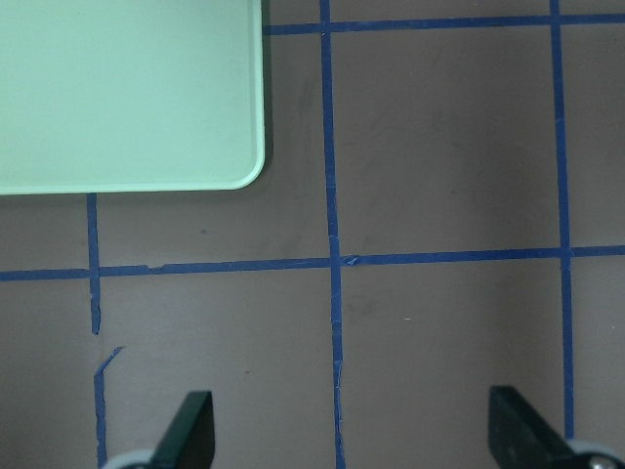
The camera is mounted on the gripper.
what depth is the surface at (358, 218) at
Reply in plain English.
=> Around 46.9 cm.
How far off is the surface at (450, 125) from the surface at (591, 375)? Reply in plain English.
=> They're about 30.4 cm apart.
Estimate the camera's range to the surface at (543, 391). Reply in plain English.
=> About 47.9 cm from the camera.
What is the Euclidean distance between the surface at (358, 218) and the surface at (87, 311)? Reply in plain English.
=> My estimate is 29.5 cm.
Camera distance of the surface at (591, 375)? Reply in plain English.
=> Approximately 47.9 cm.
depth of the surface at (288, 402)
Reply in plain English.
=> About 47.4 cm.
